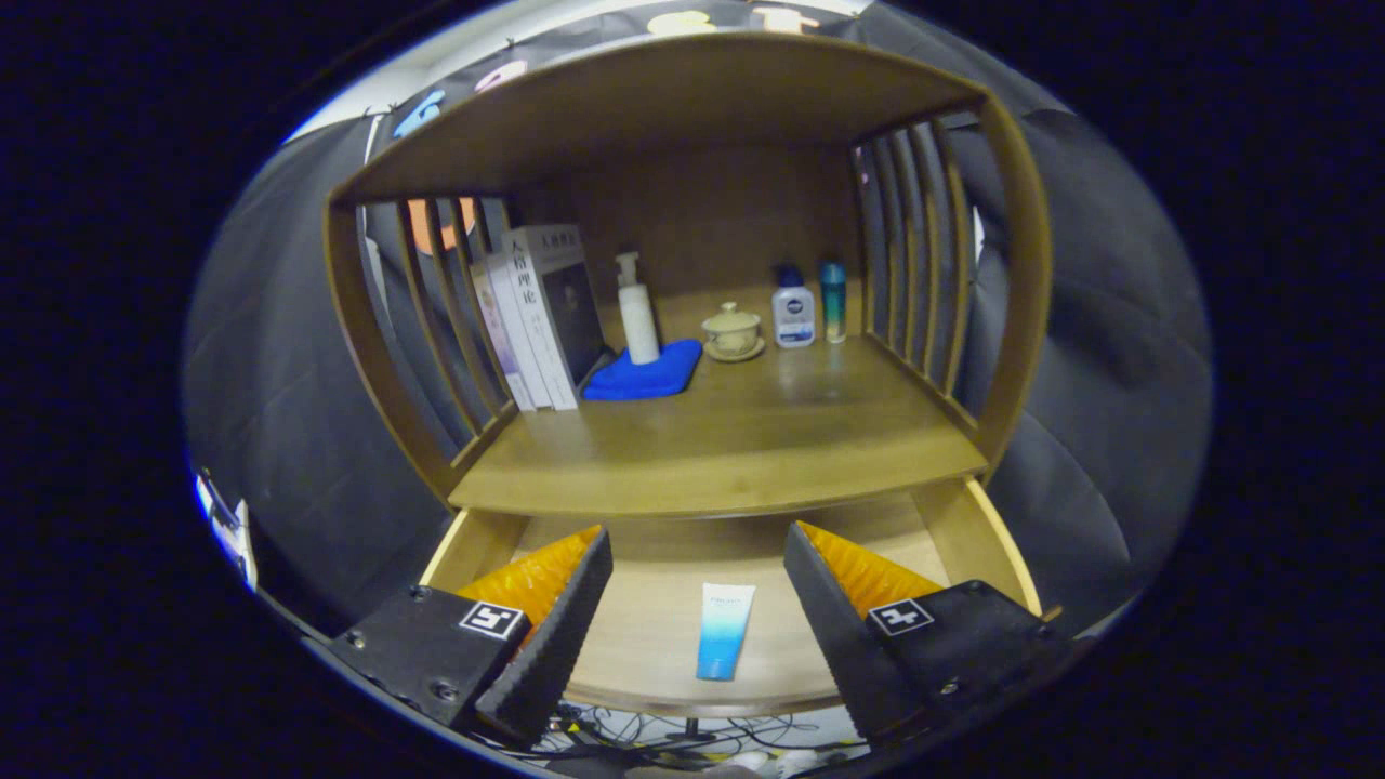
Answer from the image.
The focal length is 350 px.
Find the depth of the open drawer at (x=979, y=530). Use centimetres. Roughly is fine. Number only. 20
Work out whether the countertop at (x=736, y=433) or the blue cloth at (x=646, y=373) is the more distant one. blue cloth
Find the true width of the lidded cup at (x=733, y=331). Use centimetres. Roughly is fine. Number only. 7
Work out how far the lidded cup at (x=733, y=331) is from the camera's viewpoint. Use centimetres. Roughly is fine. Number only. 46
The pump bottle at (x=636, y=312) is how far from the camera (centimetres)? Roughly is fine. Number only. 48
